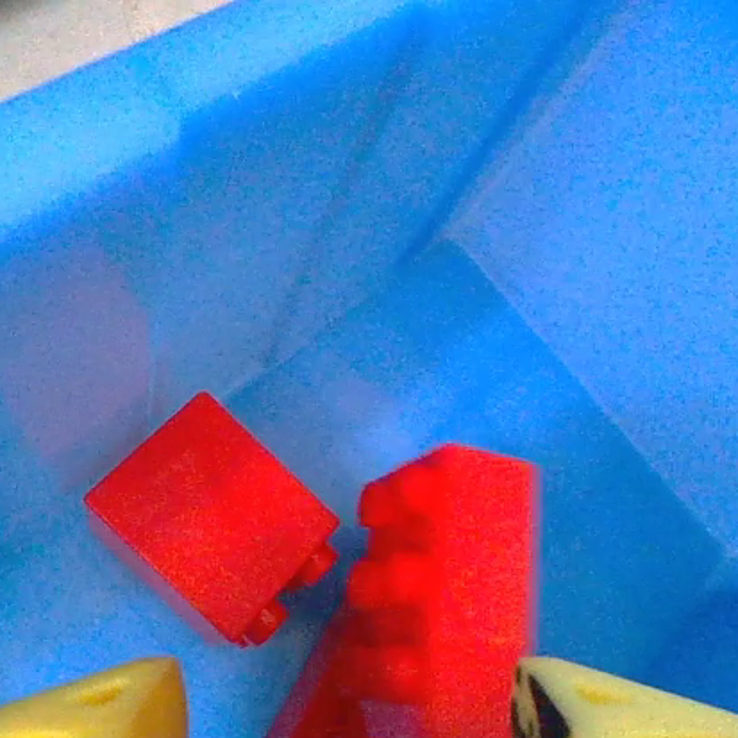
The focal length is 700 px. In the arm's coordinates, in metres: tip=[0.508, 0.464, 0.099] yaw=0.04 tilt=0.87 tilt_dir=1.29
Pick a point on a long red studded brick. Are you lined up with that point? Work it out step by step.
Long red studded brick: pixel (427, 662)
Going straight down, the gripper lands at: (238, 693)
Offset right in the image ≈ 0.018 m
Offset up in the image ≈ 0.004 m
Image right, in the arm's axes = (cos(yaw), sin(yaw)) = (cos(0.04), sin(0.04)) = (0.999, 0.040)
Image up, in the arm's axes = (-sin(yaw), cos(yaw)) = (-0.040, 0.999)
Move = offset right × image right + offset up × image up = 0.018 × (0.999, 0.040) + 0.004 × (-0.040, 0.999) = (0.018, 0.005) m
New position = tip + move = (0.508, 0.464) + (0.018, 0.005) = (0.526, 0.469) m
Length of the move = √(0.018² + 0.005²) = 0.019 m
Lined up (within 0.02 m)? 0.019 < 0.02, so yes
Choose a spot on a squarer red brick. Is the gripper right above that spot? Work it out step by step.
Squarer red brick: pixel (213, 513)
Going straight down, the gripper lands at: (238, 693)
Offset right in the image ≈ -0.013 m
Offset up in the image ≈ 0.033 m
Image right, in the arm's axes = (cos(yaw), sin(yaw)) = (cos(0.04), sin(0.04)) = (0.999, 0.040)
Image up, in the arm's axes = (-sin(yaw), cos(yaw)) = (-0.040, 0.999)
Move = offset right × image right + offset up × image up = -0.013 × (0.999, 0.040) + 0.033 × (-0.040, 0.999) = (-0.014, 0.032) m
New position = tip + move = (0.508, 0.464) + (-0.014, 0.032) = (0.494, 0.496) m
Length of the move = √((-0.014)² + 0.032²) = 0.035 m
Lined up (within 0.02 m)? 0.035 ≥ 0.02, so no
